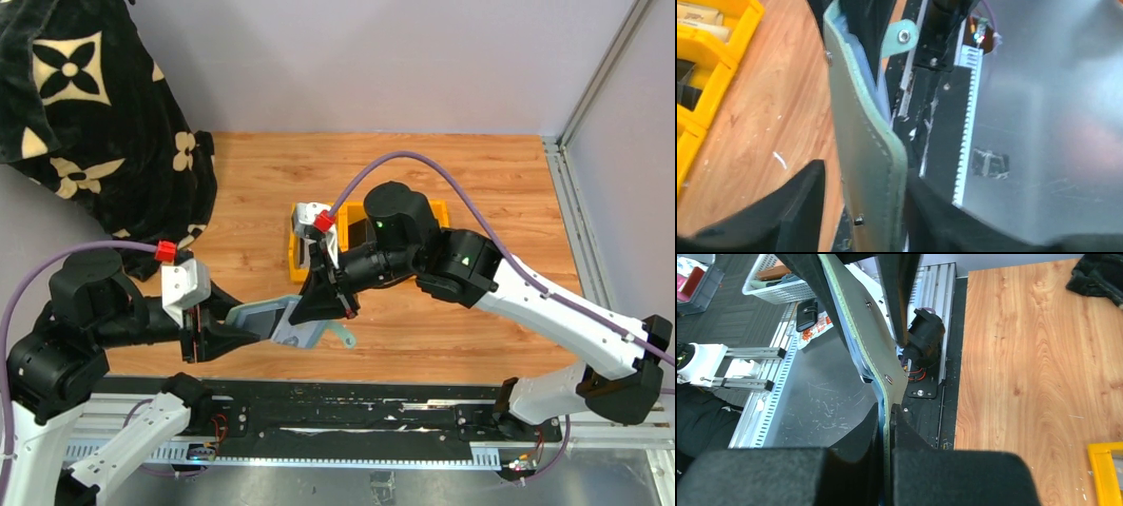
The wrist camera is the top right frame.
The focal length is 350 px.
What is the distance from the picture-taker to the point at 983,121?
58.6 cm

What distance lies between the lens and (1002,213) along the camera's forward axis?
1.710 ft

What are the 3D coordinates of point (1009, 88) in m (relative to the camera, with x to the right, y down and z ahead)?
(0.187, -0.064, 0.627)

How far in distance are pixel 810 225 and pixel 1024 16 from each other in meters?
0.707

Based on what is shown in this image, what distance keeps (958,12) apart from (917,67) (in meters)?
0.111

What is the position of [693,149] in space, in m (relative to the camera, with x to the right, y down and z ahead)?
(-0.286, 0.032, 0.453)

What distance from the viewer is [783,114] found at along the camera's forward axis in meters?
0.533

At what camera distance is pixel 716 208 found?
454 mm

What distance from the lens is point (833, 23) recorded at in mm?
143

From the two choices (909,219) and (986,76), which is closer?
(909,219)

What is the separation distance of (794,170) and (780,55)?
20.9cm

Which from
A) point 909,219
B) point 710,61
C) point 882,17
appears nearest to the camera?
point 909,219

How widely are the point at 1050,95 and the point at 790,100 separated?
1.451ft

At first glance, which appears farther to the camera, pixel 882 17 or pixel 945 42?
pixel 945 42

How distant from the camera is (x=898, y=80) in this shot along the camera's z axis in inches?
23.63

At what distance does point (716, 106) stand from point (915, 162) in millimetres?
309

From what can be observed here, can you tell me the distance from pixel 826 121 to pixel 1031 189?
32.7 cm

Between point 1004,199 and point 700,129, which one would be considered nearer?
point 700,129

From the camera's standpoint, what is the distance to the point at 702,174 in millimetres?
471

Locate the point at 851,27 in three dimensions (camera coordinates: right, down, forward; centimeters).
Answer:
(-2.1, -4.1, 14.6)

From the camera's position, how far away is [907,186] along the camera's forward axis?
121mm

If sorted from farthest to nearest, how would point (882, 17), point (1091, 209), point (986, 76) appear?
point (986, 76) > point (1091, 209) > point (882, 17)

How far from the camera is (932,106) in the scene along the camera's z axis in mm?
583
